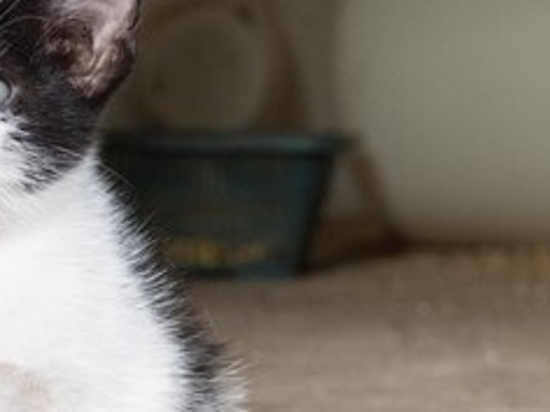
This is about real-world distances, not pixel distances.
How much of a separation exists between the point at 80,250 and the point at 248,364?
1.70 m

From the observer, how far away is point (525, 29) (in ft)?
16.2

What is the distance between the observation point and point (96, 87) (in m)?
1.79

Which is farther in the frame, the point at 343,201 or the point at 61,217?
the point at 343,201

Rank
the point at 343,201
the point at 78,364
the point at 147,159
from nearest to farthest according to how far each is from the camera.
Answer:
1. the point at 78,364
2. the point at 147,159
3. the point at 343,201

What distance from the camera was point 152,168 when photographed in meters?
4.68

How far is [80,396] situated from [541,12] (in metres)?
3.37

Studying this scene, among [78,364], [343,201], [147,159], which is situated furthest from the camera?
[343,201]

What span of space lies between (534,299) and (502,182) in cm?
65

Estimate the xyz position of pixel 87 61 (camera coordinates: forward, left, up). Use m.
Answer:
(1.80, 0.17, 0.13)

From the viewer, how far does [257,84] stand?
18.2 ft

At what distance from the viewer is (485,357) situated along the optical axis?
3571mm

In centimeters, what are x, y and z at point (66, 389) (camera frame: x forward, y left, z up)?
(171, 18, -16)

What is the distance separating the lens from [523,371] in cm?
343

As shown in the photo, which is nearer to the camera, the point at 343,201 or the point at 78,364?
the point at 78,364

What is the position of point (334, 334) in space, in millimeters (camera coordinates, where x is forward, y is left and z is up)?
(3832, -115, -248)

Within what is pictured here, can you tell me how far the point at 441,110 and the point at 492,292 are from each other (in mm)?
683

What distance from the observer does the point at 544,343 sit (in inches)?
147

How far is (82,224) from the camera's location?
1787 mm

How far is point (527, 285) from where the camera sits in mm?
4577

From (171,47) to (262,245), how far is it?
2.96 feet

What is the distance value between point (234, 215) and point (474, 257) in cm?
77
